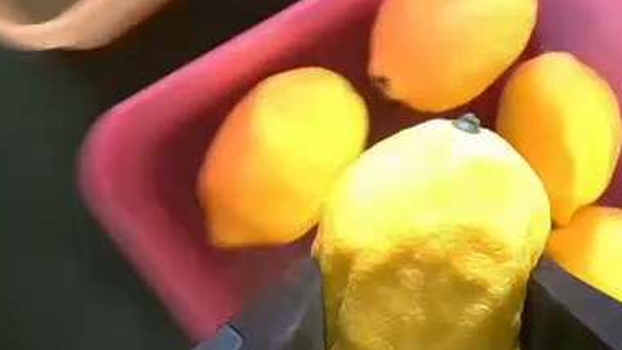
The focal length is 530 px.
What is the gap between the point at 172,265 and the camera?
0.206 metres

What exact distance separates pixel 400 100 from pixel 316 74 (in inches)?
1.40

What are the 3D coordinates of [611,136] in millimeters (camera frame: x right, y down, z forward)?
(123, -16, 204)

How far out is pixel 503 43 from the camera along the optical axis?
190 millimetres

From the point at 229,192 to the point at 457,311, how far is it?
0.315 ft

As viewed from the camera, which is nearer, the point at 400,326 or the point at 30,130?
the point at 400,326

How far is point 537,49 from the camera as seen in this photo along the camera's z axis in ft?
0.707

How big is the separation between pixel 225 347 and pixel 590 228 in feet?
0.619

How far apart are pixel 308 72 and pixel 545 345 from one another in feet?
0.392

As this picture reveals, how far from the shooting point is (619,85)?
0.685ft

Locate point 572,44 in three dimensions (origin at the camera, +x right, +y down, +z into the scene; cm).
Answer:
(10.9, -5.5, 21.2)

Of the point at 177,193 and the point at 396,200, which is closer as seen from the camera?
the point at 396,200

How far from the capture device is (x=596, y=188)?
20.4 centimetres

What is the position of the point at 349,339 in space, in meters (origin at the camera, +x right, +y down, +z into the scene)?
(0.007, 0.030, 0.096)

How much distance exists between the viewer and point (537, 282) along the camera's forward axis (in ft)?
0.284

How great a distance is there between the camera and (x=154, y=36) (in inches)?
8.27

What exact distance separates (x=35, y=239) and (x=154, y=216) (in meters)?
0.042

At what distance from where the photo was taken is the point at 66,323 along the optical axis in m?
0.205

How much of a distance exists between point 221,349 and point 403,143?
0.052 meters

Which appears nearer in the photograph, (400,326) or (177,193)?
(400,326)

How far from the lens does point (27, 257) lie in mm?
202
